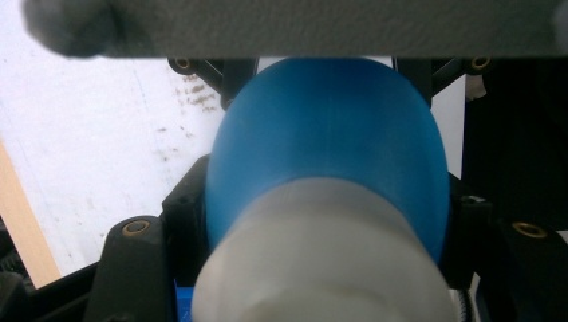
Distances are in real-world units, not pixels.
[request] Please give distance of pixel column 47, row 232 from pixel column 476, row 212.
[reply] roughly 48.3 cm
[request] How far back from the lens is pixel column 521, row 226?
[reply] Somewhere near 7.0 cm.
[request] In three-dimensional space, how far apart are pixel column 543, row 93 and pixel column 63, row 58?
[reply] Close to 51.6 cm.
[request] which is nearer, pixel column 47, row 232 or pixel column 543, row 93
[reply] The nearer one is pixel column 543, row 93.
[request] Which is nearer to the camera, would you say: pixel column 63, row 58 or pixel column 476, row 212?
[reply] Pixel column 476, row 212 is the nearer one.
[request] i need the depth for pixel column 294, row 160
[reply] Around 6.7 cm.
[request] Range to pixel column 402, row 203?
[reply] 6.6 cm from the camera.
